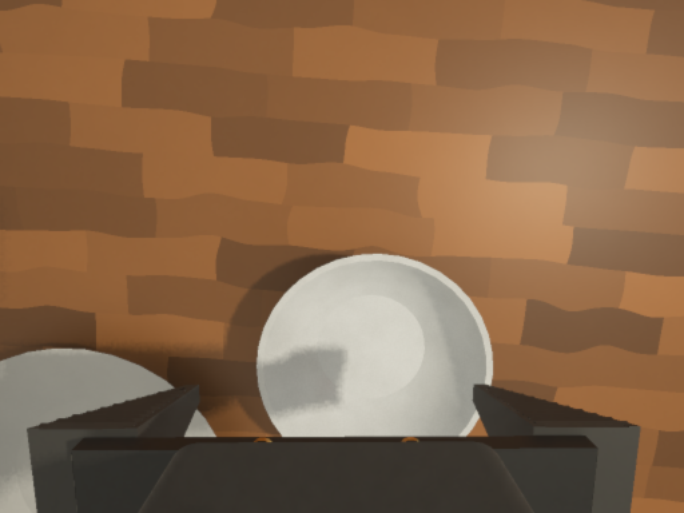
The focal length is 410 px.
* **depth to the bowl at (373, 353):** 22 centimeters
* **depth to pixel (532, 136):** 21 centimeters
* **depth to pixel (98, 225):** 22 centimeters
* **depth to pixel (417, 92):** 21 centimeters
